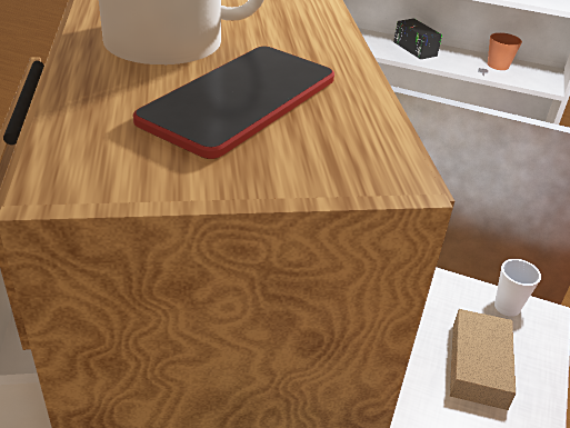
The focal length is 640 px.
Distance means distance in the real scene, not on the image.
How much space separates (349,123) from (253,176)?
89mm

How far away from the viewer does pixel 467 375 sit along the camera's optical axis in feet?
3.246

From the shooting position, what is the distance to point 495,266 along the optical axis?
4.465 ft

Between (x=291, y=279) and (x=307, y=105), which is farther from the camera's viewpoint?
(x=307, y=105)

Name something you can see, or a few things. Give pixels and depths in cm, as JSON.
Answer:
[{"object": "cup", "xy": [515, 291], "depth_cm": 110.9}, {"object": "box", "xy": [482, 359], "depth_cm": 101.5}, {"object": "phone", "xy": [232, 101], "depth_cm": 41.8}]

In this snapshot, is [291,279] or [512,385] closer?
[291,279]

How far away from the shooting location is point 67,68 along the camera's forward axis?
1.501ft

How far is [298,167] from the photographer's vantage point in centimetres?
37.8

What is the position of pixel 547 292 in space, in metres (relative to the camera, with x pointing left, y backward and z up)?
(-0.549, -1.350, -0.165)

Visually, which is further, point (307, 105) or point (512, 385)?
point (512, 385)

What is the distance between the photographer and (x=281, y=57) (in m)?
0.477

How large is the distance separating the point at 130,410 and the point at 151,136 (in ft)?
0.606

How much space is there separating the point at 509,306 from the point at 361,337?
80.4 cm

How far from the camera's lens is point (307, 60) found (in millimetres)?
475

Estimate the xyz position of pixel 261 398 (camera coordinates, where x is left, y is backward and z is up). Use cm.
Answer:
(1.6, -44.2, -12.7)

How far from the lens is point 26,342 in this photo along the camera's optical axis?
404 mm

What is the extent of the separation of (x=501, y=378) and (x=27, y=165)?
0.836 m

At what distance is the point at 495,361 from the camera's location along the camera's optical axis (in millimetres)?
1014
